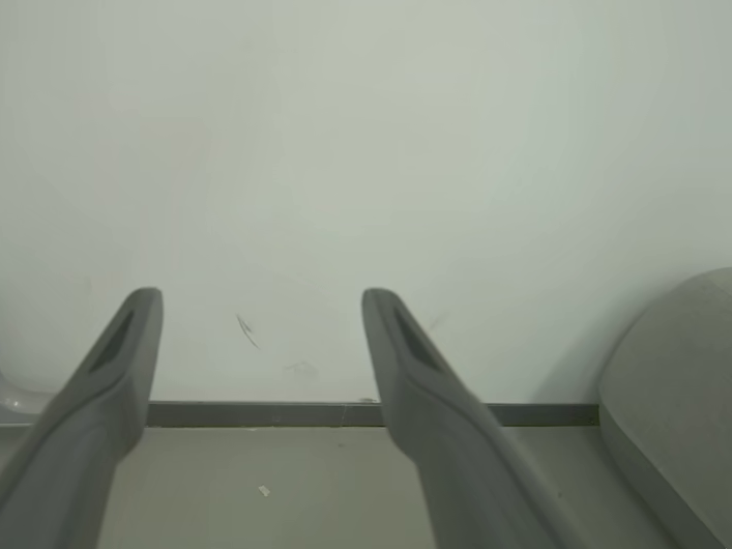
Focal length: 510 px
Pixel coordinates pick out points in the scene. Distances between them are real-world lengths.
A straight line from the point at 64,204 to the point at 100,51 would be 7.0 inches long.
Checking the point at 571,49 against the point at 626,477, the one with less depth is the point at 571,49.
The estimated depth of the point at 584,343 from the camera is 31.8 inches.
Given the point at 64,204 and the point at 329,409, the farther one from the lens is the point at 329,409.
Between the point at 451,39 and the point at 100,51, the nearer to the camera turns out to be the point at 100,51.
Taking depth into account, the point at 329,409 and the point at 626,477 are 16.4 inches apart.
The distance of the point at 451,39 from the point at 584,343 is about 19.3 inches.
